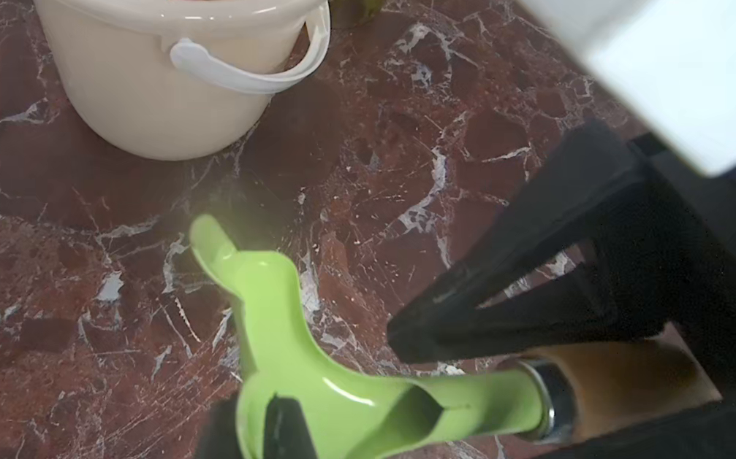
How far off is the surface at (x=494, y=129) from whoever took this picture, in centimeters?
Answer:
50.4 centimeters
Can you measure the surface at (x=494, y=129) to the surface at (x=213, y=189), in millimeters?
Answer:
280 millimeters
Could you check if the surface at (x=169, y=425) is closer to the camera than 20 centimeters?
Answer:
No
